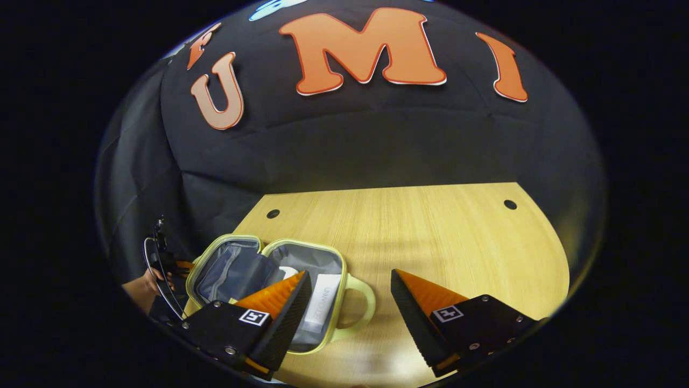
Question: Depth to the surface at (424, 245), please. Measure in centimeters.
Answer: 39.7 centimeters

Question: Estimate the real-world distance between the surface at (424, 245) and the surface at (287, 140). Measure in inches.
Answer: 20.4 inches

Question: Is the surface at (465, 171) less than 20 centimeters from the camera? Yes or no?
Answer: no

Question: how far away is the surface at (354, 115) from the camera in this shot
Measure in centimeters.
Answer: 40.1 centimeters

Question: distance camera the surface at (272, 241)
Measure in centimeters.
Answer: 51.6 centimeters

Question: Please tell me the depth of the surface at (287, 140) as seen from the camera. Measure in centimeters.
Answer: 48.9 centimeters

